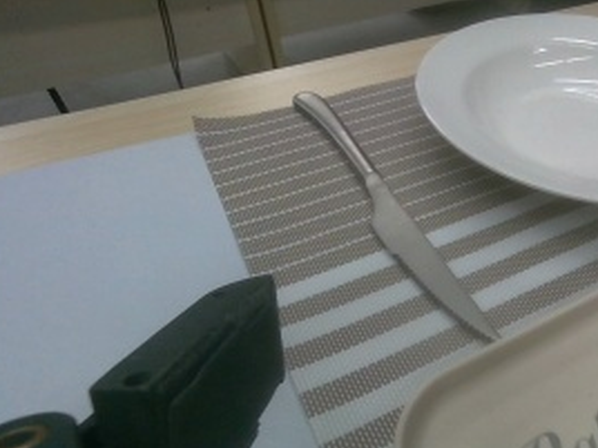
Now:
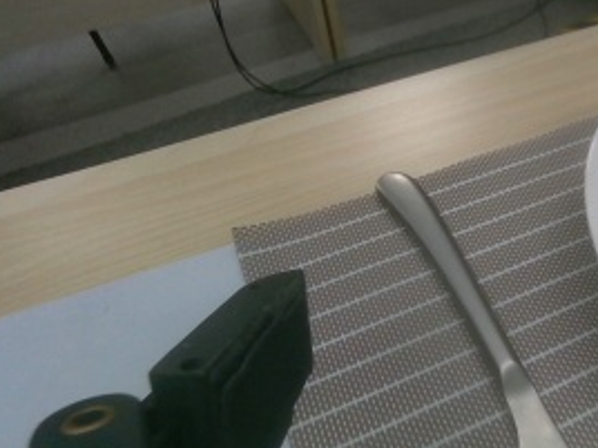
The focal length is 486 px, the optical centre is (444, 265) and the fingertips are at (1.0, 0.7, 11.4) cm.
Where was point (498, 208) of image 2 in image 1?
[375, 111]
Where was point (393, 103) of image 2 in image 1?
[310, 74]
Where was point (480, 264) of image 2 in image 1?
[360, 137]
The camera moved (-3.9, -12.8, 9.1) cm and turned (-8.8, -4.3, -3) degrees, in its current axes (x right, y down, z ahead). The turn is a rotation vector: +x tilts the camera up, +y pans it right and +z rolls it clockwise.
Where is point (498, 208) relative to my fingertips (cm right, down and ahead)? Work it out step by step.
Same point in image 1: (375, 111)
Lens distortion: small
Corrected for the turn = (375, 111) rotated by (8.8, 4.3, 3) degrees = (419, 23)
Disparity in y = 23 - 208 = -185 px
Pixels from centre = 23 - 265 = -242 px
Depth = (focal length * move down - pixels from centre * move ahead) / disparity = (486 * (-12.8) - (-242) * 9.1) / (-185) = (-6220.8 - (-2202.2)) / (-185) = -4018.6 / (-185) = 21.7 cm
Right of the camera = (x - centre x) * depth / focal length = (498 - 444) * 21.7 / 486 = 2.4 cm
Down from the camera = (y - centre y) * depth / focal length = (208 - 265) * 21.7 / 486 = -2.5 cm
From the fingertips = (right, down, depth) - fingertips = (2.4, -2.5, 21.7) - (1.0, 0.7, 11.4) = (1.4, -3.2, 10.3) cm
Between the fingers? no
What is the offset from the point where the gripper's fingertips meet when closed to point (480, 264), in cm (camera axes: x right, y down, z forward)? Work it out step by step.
Same point in image 1: (360, 137)
Lens distortion: small
Corrected for the turn = (360, 137) rotated by (8.8, 4.3, 3) degrees = (403, 51)
Disparity in y = 51 - 264 = -213 px
Pixels from centre = 51 - 265 = -214 px
Depth = (focal length * move down - pixels from centre * move ahead) / disparity = (486 * (-12.8) - (-214) * 9.1) / (-213) = (-6220.8 - (-1947.4)) / (-213) = -4273.4 / (-213) = 20.1 cm
Right of the camera = (x - centre x) * depth / focal length = (480 - 444) * 20.1 / 486 = 1.5 cm
Down from the camera = (y - centre y) * depth / focal length = (264 - 265) * 20.1 / 486 = 0.0 cm
From the fingertips = (right, down, depth) - fingertips = (1.5, 0.0, 20.1) - (1.0, 0.7, 11.4) = (0.5, -0.7, 8.7) cm
Between the fingers? no
